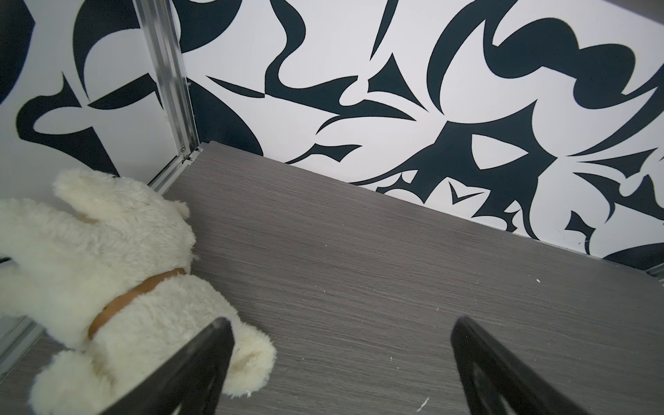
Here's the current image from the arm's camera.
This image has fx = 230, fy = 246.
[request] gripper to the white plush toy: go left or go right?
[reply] Relative to the end effector, the white plush toy falls on the left.
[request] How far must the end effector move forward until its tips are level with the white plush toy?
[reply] The along-axis distance from the fingertips to the white plush toy works out to 9.1 cm.
